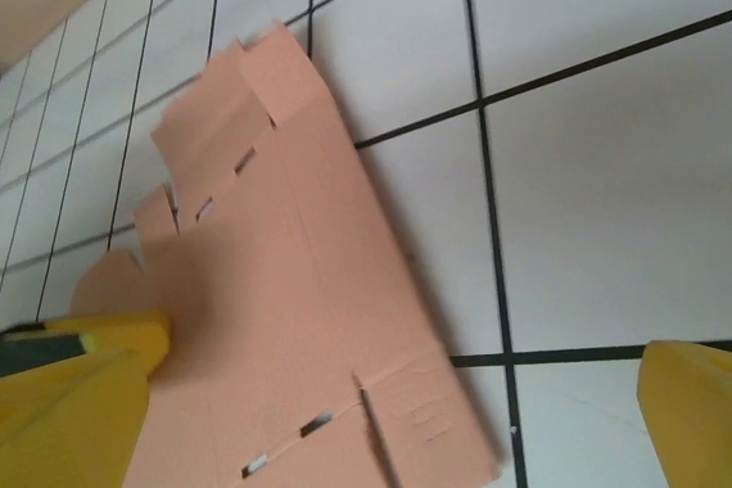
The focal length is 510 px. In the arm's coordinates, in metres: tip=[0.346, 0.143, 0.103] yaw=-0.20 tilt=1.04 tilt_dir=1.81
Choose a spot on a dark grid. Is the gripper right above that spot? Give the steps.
Dark grid: at (623, 349)
Going straight down, the gripper lands at: (561, 388)
Offset right in the picture ≈ 0.022 m
Offset up in the picture ≈ 0.009 m
Picture right, in the arm's axes = (cos(yaw), sin(yaw)) = (cos(-0.20), sin(-0.20)) = (0.980, -0.199)
Picture up, in the arm's axes = (-sin(yaw), cos(yaw)) = (0.199, 0.980)
Move = offset right · picture right + offset up · picture up = 0.022 · (0.980, -0.199) + 0.009 · (0.199, 0.980) = (0.023, 0.004) m
Target = tip + move = (0.346, 0.143) + (0.023, 0.004) = (0.369, 0.147) m
Distance to move = √(0.023² + 0.004²) = 0.023 m
Lined up (within 0.02 m)? 0.023 ≥ 0.02, so no
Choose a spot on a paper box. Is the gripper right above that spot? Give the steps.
Paper box: at (306, 375)
Going straight down, the gripper lands at: (561, 388)
Offset right in the picture ≈ -0.108 m
Offset up in the picture ≈ 0.010 m
Picture right, in the arm's axes = (cos(yaw), sin(yaw)) = (cos(-0.20), sin(-0.20)) = (0.980, -0.199)
Picture up, in the arm's axes = (-sin(yaw), cos(yaw)) = (0.199, 0.980)
Move = offset right · picture right + offset up · picture up = -0.108 · (0.980, -0.199) + 0.010 · (0.199, 0.980) = (-0.104, 0.031) m
Target = tip + move = (0.346, 0.143) + (-0.104, 0.031) = (0.242, 0.174) m
Distance to move = √((-0.104)² + 0.031²) = 0.109 m
Lined up (within 0.02 m)? 0.109 ≥ 0.02, so no
